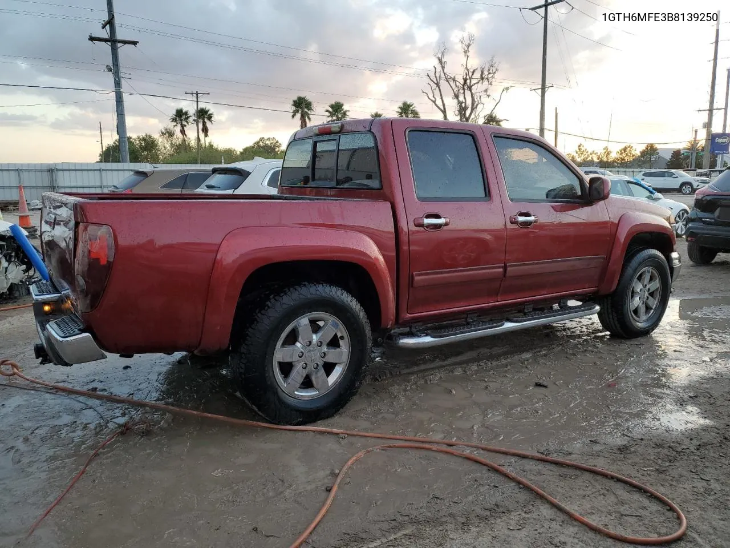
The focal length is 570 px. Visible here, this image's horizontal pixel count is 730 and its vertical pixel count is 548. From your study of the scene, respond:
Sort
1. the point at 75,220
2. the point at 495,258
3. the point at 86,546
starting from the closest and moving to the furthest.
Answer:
the point at 86,546, the point at 75,220, the point at 495,258

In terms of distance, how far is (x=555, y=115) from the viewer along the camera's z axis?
4622 centimetres

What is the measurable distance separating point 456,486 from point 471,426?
0.71 m

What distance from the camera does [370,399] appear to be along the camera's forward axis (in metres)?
3.91

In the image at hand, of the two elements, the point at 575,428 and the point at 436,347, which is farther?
the point at 436,347

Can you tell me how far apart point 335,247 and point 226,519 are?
156 centimetres

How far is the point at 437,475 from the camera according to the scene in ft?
9.52

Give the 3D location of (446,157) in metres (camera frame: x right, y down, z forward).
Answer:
(0.58, -0.83, 4.02)

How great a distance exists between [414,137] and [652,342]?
313 centimetres

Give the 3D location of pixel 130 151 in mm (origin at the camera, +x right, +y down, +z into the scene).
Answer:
(-23646, -12326, 56969)

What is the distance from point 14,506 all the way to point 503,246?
329 cm

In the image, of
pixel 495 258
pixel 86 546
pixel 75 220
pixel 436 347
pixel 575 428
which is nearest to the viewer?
pixel 86 546

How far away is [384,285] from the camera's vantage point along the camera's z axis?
3.57 meters

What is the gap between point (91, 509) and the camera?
8.57 ft

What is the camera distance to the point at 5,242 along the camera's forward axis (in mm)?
6707

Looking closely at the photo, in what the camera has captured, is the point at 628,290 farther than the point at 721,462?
Yes

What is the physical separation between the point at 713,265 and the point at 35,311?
1016 centimetres

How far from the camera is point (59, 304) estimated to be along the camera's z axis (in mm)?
3396

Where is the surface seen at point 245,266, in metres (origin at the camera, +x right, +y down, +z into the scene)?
(-0.65, -0.04, 3.09)

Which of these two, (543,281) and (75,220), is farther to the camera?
(543,281)

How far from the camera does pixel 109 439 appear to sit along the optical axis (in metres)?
3.31

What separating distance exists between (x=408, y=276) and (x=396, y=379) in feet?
3.18

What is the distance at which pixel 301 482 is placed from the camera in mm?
2855
